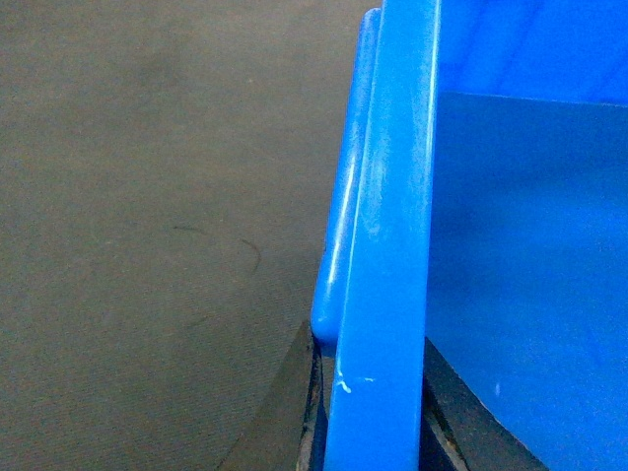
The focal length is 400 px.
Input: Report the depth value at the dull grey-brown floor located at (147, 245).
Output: 367 mm
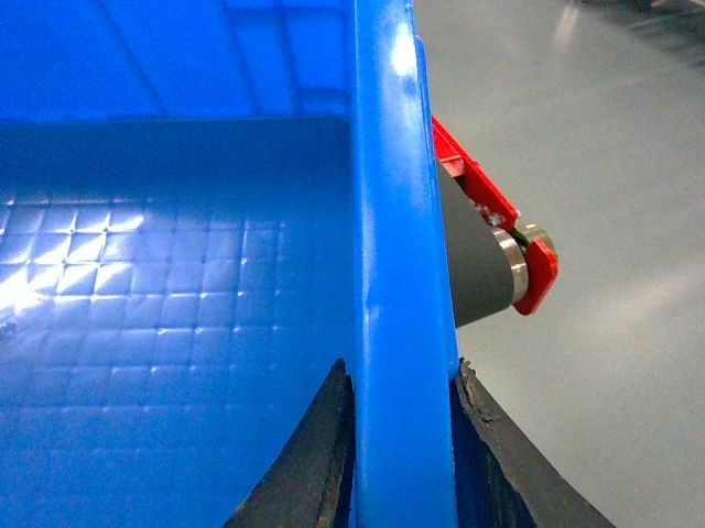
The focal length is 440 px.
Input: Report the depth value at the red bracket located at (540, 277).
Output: 449 mm
